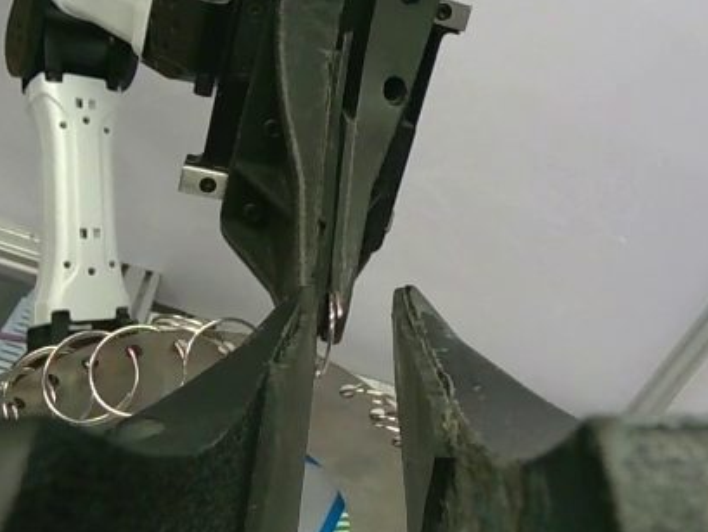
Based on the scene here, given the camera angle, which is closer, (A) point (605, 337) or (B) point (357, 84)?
(B) point (357, 84)

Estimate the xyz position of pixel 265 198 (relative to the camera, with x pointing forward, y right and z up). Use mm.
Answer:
(227, -30, 23)

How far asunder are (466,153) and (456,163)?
0.69 inches

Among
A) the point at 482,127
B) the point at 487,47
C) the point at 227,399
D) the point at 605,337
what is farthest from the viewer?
the point at 605,337

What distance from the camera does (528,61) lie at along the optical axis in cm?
75.0

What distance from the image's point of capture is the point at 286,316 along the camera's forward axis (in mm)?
123

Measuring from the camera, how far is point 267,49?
0.699 ft

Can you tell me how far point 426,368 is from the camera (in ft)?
0.320

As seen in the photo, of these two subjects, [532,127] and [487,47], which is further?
[532,127]

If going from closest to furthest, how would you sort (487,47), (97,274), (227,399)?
(227,399)
(97,274)
(487,47)

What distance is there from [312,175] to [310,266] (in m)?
0.027

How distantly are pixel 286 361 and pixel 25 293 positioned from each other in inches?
29.34

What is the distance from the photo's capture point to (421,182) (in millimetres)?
819

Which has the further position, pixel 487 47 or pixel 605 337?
pixel 605 337

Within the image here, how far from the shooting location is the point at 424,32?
0.688 feet

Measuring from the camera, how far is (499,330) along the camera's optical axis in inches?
37.11

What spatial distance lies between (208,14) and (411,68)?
0.154m

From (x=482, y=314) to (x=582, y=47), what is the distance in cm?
37.0

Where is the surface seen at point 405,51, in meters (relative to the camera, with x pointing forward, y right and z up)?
(0.208, 0.016, 0.067)

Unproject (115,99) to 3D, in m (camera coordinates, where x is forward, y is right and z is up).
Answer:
(0.544, -0.195, 0.136)

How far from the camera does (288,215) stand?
19.8cm

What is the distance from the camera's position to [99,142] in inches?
20.76

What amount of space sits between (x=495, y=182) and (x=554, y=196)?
0.262 feet
